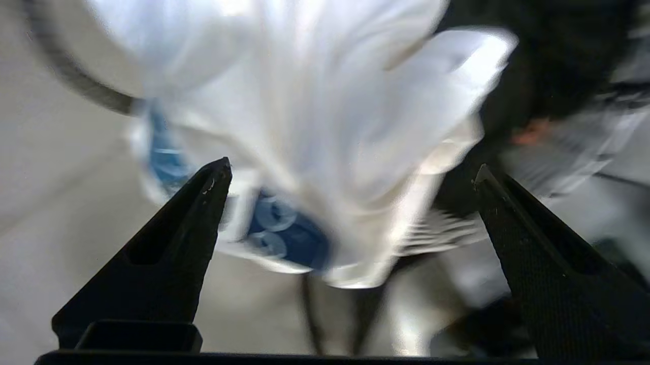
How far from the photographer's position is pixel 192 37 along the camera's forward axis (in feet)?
0.54

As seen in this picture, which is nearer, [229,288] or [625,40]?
[625,40]

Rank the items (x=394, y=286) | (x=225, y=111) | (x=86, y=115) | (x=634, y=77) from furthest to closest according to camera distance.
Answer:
1. (x=86, y=115)
2. (x=394, y=286)
3. (x=634, y=77)
4. (x=225, y=111)

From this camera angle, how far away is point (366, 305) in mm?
408

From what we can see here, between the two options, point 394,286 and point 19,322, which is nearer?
point 394,286

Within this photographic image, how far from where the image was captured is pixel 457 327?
415 millimetres

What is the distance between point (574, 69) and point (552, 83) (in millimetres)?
18

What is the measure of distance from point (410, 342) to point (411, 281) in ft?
0.28

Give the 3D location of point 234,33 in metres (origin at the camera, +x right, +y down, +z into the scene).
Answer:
(-0.045, -0.074, 0.160)

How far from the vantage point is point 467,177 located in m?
0.30

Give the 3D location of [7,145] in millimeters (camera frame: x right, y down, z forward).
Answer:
(-516, -64, 529)

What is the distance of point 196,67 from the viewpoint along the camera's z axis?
163mm

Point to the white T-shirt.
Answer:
(325, 116)

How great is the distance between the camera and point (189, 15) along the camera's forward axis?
6.41 inches

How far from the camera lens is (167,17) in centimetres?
16.5

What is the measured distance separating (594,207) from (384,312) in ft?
0.91

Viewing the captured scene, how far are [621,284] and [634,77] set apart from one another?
25.4cm

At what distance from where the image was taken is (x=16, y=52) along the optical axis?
1.643 ft
